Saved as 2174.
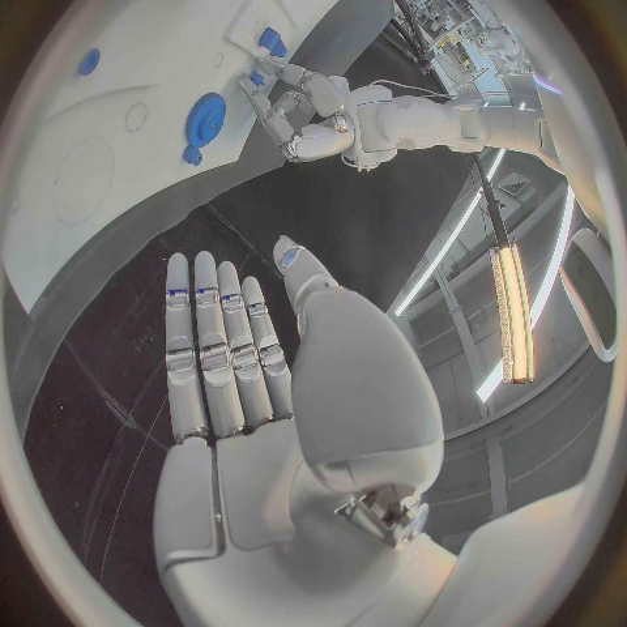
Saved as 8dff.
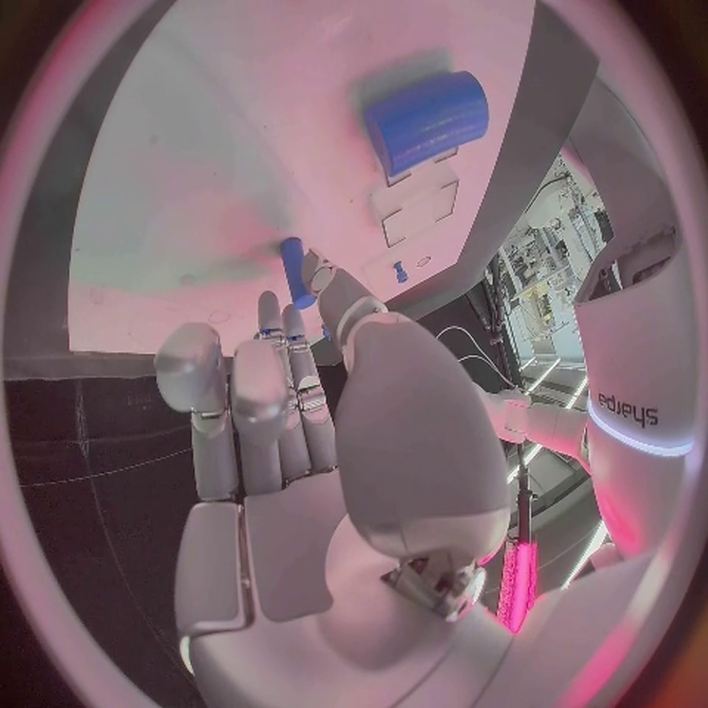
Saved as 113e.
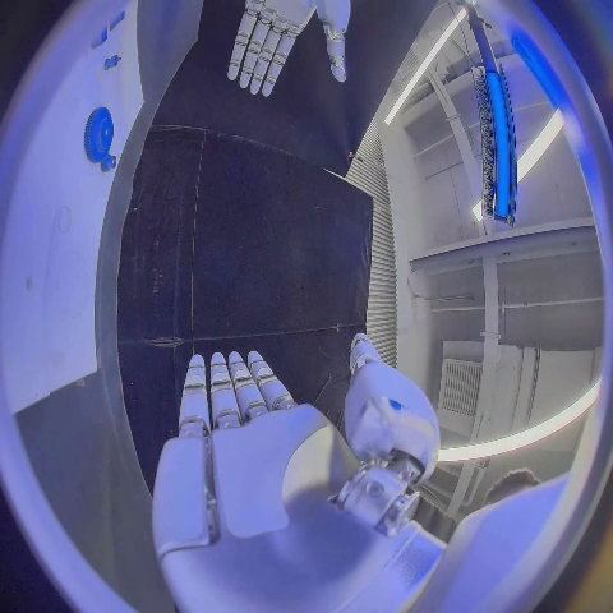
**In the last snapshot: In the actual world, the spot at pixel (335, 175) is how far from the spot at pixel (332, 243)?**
39.0 cm

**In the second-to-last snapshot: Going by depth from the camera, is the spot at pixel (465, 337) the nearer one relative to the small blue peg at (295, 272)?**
no

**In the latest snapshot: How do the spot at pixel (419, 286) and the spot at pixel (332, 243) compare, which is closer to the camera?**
the spot at pixel (332, 243)

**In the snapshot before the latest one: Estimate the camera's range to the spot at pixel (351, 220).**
15.3 cm

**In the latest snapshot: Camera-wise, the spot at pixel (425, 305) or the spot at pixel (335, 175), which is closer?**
the spot at pixel (335, 175)

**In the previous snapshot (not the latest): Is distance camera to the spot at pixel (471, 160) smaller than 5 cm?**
no

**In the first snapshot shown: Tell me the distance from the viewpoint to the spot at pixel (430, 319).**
243.9 cm

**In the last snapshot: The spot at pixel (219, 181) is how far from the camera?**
65.9 cm

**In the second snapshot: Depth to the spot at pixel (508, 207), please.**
20.9 cm

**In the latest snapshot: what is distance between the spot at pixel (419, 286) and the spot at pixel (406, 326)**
39.6 cm

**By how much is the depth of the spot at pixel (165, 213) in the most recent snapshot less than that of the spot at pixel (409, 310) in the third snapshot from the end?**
216.3 cm

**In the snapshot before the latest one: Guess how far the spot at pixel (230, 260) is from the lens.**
13.4 cm

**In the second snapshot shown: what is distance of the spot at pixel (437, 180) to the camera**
11.6 cm

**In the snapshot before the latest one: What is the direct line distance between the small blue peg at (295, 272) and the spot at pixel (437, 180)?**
11.6 cm

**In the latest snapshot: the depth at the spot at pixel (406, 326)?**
143.7 cm

